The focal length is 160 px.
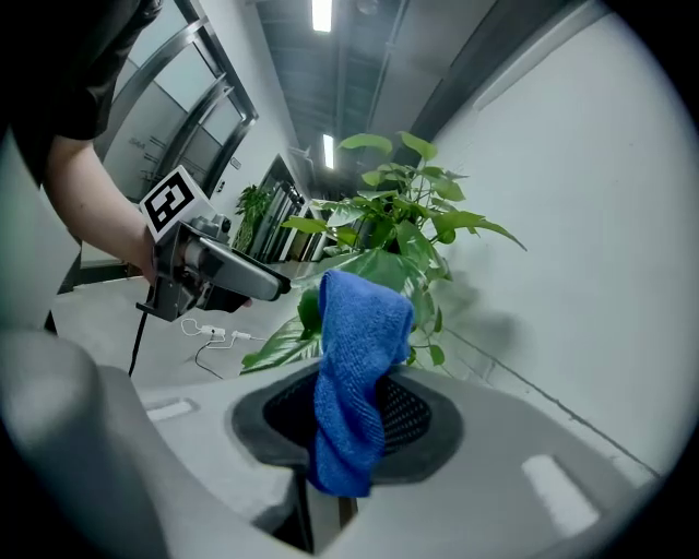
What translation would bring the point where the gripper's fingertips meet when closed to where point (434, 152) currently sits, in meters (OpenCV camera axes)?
(0.229, -0.398, 0.243)

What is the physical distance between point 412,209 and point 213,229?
1.235ft

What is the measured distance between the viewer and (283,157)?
9.943ft

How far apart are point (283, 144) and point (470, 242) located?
3976 millimetres

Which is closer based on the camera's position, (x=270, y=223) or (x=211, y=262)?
(x=211, y=262)

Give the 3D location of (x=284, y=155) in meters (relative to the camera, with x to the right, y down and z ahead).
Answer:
(-1.493, -2.790, 3.013)

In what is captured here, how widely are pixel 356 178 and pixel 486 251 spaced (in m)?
3.985

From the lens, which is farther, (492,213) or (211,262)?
(492,213)

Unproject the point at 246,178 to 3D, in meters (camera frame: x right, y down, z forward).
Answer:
(-1.887, -1.831, 2.385)

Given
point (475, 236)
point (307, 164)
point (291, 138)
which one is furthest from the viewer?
point (307, 164)

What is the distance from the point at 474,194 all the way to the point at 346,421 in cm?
100.0

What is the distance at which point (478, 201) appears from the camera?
0.619 m

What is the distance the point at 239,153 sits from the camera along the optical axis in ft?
6.359

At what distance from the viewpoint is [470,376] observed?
386 mm

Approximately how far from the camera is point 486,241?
0.512 meters

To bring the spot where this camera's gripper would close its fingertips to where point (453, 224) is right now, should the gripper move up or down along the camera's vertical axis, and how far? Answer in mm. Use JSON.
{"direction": "up", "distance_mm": 183}

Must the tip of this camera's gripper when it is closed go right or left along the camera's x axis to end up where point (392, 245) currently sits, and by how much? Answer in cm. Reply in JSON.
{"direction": "right", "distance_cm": 12.7}

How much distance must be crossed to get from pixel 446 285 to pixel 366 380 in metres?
0.726

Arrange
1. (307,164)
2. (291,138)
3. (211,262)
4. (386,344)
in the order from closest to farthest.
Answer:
(386,344) < (211,262) < (291,138) < (307,164)

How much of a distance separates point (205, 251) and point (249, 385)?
131mm

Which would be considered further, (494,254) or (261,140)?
(261,140)

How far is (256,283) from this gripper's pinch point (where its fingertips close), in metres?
0.105

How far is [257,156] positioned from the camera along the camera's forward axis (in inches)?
91.37

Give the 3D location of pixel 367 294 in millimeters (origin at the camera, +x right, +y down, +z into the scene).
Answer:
(9, 8, 96)

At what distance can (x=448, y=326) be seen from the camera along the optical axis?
559 millimetres

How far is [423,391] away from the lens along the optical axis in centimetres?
6.1

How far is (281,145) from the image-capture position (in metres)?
2.722
